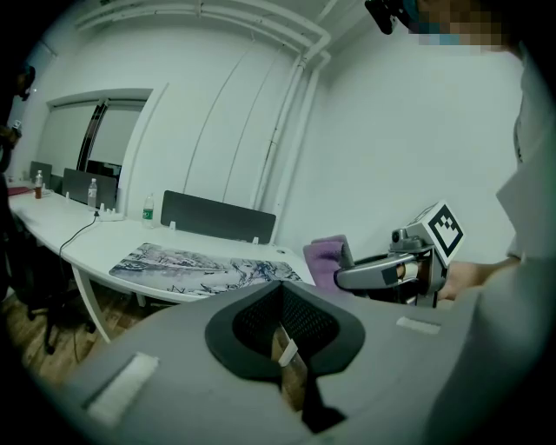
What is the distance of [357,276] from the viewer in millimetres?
140

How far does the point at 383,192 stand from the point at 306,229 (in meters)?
0.57

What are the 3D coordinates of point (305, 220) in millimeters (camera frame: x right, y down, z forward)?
(194, 13, 995)

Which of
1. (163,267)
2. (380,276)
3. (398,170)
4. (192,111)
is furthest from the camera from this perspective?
(192,111)

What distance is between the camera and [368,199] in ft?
2.01

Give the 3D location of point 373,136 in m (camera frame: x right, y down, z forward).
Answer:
(0.564, -0.493, 0.613)

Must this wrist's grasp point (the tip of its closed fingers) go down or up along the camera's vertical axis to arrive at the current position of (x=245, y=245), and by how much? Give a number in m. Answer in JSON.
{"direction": "down", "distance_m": 0.137}

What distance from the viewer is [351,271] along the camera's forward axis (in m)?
0.15

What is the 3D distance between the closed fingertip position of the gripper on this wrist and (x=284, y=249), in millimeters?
940

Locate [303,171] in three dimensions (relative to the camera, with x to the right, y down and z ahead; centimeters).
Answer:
(20.1, -40.5, 108.0)

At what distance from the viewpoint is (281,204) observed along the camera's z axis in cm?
103.9

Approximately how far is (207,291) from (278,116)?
1.26 m

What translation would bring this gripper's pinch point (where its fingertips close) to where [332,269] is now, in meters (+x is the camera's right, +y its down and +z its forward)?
(0.062, 0.015, 0.053)

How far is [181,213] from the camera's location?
0.75m

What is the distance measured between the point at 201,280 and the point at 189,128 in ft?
3.41

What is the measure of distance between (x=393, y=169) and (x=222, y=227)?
107.4cm

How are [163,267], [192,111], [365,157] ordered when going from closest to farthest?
[163,267] → [365,157] → [192,111]

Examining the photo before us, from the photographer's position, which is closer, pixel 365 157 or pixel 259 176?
pixel 365 157

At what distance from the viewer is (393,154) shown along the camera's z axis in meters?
0.52

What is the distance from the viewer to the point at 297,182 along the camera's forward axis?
1.08 metres

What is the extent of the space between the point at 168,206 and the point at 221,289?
69.4cm

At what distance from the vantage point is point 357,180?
68.8 centimetres

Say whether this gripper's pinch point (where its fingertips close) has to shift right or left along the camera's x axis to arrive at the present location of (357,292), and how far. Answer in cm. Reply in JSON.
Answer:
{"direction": "right", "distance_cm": 9.4}

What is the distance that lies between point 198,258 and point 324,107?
1.63 meters

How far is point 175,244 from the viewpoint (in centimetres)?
58.7

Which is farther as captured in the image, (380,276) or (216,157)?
(216,157)

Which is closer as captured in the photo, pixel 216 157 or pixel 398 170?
pixel 398 170
